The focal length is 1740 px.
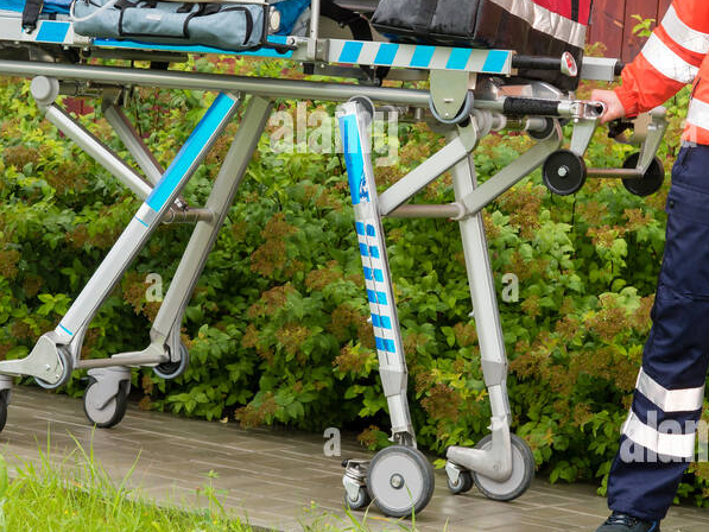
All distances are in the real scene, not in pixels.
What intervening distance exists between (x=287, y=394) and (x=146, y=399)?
658 millimetres

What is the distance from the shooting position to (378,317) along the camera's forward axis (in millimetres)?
4578

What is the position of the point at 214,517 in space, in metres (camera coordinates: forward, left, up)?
(4.34, 0.35, -0.62)

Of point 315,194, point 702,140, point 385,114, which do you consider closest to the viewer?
point 702,140

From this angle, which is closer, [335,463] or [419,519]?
[419,519]

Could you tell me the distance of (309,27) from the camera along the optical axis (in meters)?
4.53

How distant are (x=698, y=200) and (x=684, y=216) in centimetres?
6

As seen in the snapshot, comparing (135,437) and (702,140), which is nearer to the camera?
(702,140)

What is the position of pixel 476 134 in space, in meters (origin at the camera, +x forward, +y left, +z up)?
(4.45, -0.31, 0.34)

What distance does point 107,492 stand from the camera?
14.7 ft

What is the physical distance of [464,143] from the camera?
4.49m

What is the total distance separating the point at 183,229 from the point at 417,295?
1159mm

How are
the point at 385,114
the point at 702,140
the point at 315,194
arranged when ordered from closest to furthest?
the point at 702,140
the point at 385,114
the point at 315,194

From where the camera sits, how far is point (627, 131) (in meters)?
5.03

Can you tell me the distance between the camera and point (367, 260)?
4.55 m

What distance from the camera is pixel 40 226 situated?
20.7 ft

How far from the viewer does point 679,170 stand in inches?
172

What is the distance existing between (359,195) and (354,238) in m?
1.47

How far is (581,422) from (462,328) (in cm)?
50

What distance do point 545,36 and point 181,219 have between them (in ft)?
5.45

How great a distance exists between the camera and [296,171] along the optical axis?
6.37 meters

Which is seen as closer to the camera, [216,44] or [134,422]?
[216,44]

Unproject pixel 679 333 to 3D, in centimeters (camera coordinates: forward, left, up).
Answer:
(440, -82, -17)
